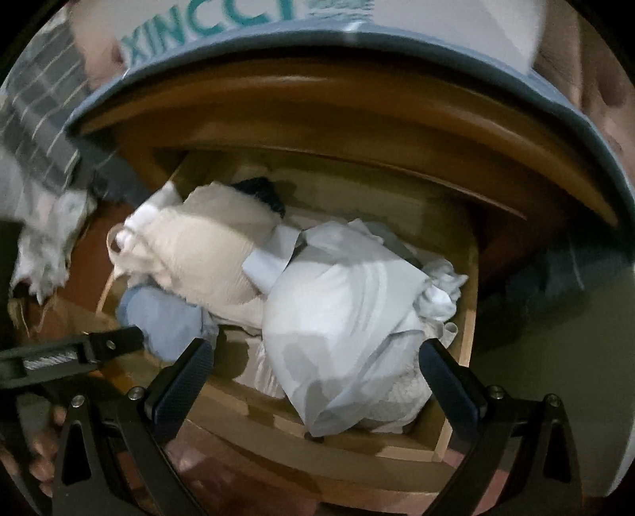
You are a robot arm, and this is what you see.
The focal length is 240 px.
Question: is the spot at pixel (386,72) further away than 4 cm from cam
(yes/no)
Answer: yes

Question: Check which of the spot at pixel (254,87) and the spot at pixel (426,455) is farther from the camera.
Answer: the spot at pixel (426,455)

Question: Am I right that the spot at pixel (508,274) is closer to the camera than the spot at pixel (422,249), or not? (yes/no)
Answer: yes

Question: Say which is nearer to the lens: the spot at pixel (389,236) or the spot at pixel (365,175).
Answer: the spot at pixel (389,236)

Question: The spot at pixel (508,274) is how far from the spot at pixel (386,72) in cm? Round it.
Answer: 20 cm

